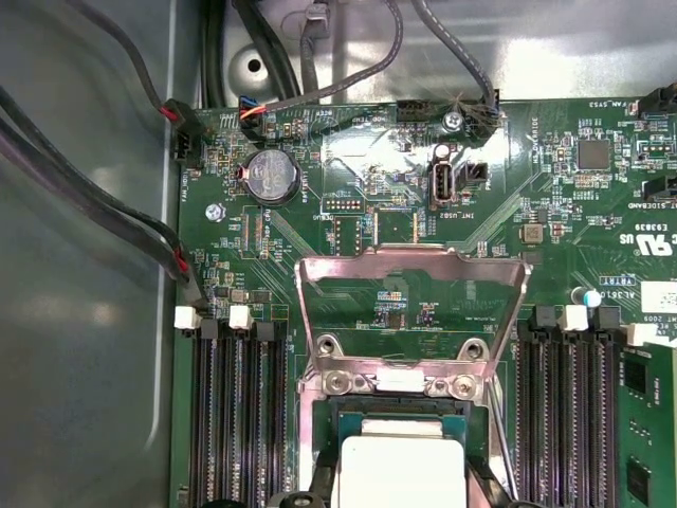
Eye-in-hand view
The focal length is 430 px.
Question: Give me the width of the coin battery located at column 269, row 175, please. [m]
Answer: 0.023 m

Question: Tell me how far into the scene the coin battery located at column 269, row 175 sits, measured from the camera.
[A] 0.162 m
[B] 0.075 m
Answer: [A]

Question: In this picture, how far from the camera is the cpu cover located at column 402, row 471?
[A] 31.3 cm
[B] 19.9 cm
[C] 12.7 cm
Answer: [C]

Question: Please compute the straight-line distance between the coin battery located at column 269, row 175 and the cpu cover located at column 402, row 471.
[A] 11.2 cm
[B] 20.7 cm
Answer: [A]

